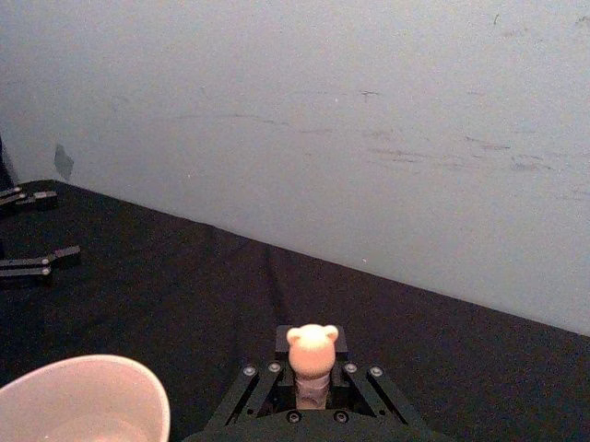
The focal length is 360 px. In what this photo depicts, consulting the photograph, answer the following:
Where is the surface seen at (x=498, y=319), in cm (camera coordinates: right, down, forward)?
(22.3, 10.7, 39.0)

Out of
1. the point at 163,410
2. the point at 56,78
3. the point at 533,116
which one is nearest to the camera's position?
the point at 163,410

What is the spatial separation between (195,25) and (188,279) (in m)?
0.32

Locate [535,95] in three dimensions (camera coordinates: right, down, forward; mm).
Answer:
(212, -111, 315)

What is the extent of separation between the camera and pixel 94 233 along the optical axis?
564mm

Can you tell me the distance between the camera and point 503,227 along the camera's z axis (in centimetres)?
37.5

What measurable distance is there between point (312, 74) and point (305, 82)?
1.2 cm

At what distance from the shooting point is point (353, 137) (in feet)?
1.35

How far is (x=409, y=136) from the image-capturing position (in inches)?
15.03

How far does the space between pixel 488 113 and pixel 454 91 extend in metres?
0.04

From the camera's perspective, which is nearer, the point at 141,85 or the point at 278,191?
the point at 278,191

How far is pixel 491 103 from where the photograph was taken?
33.3 centimetres

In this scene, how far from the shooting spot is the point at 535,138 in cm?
32.9

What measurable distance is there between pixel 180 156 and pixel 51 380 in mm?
373

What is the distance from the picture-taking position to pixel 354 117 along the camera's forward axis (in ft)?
1.32

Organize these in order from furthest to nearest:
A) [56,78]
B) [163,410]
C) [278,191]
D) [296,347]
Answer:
[56,78], [278,191], [163,410], [296,347]

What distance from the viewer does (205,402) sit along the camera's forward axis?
30.9 cm

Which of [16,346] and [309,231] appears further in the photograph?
[309,231]

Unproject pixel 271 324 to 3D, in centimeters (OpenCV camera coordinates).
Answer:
(-2.3, 11.1, 38.8)

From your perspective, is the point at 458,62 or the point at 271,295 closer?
the point at 458,62

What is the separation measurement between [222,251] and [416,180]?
274mm

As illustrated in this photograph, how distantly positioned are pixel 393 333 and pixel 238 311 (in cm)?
16.9

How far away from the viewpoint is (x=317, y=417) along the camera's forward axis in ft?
0.32
